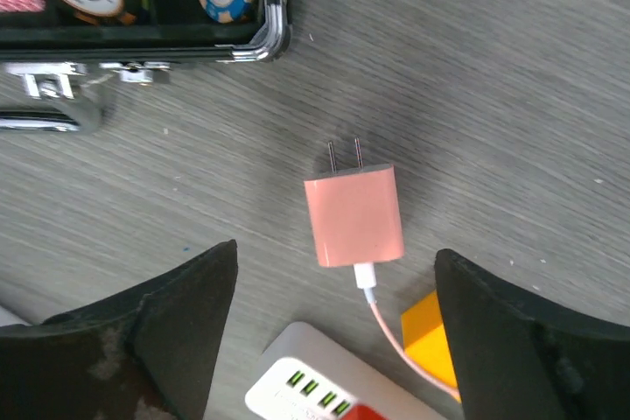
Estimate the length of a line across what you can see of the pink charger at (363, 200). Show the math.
True size ≈ 4.0 cm
Endpoints: (309, 208), (397, 196)
Size in the image = √((397 − 309)² + (208 − 196)²) = 89 px
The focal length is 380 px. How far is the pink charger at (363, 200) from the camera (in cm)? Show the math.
Depth = focal length × true size / size in the image = 380 × 4.0 / 89 = 17.1 cm
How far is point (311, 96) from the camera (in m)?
0.182
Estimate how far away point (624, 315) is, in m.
0.208
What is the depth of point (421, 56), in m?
0.172
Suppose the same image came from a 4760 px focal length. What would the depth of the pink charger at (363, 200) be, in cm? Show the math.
Depth = focal length × true size / size in the image = 4760 × 4.0 / 89 = 213.9 cm
